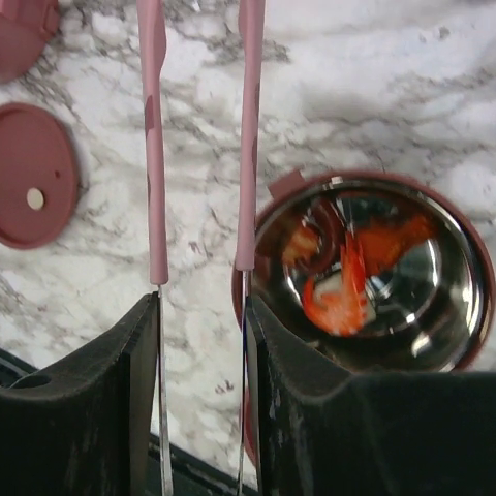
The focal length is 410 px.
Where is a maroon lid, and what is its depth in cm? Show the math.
Pixel: (20, 162)
Edge pixels: (22, 103), (22, 248)
Apparent size = 248 - 103 = 145 px
Real size: about 14.2 cm
Depth = focal length * real size / apparent size = 410 * 14.2 / 145 = 40.2 cm
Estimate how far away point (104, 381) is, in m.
0.072
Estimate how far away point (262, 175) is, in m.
0.332
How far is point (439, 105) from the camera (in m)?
0.281
